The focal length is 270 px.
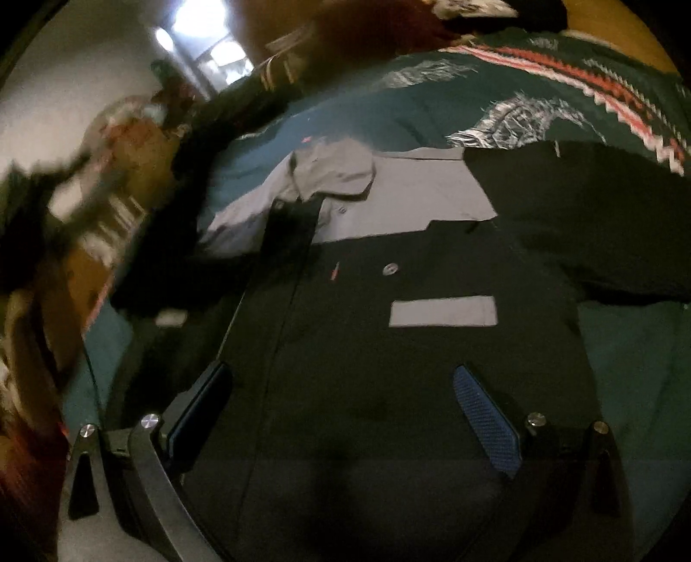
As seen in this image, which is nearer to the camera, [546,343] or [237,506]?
[546,343]

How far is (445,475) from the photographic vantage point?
0.363ft

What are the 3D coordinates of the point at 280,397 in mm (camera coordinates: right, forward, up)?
(-48, 185, -80)

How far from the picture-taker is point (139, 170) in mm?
1182

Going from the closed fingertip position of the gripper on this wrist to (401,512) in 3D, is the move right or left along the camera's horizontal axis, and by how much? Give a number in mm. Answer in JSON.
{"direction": "right", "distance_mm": 31}

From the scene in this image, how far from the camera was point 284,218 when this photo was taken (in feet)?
1.040

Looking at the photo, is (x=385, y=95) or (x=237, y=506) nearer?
(x=237, y=506)

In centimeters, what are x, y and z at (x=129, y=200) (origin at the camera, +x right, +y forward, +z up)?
(-140.9, 124.8, 59.0)

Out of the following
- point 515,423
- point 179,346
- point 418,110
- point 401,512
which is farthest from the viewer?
point 418,110

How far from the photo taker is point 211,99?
0.714m

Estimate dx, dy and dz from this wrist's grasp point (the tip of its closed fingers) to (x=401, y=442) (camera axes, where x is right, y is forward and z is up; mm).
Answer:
(32, 4, -51)

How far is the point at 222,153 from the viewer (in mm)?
722

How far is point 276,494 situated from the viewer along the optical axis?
0.138 metres

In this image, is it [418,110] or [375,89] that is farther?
[375,89]

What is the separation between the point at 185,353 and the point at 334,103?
641 millimetres

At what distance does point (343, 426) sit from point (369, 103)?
0.567 meters

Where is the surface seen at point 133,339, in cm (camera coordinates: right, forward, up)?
(-32.7, 31.2, -7.6)

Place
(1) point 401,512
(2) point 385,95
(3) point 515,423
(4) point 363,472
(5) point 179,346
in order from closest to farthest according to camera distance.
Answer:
(3) point 515,423 → (1) point 401,512 → (4) point 363,472 → (5) point 179,346 → (2) point 385,95

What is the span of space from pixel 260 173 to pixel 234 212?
0.358 feet

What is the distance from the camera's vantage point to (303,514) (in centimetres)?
12.4

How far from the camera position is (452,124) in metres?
0.285

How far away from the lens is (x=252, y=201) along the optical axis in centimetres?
37.8

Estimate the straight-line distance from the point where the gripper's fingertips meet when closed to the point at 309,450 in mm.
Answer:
76

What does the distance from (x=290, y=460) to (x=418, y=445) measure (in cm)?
8.7

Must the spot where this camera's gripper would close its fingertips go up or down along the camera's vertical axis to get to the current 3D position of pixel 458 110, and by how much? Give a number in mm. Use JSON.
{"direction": "up", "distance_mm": 303}

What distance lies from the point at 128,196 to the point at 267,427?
187.6cm

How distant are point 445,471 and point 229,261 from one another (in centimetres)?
31.5
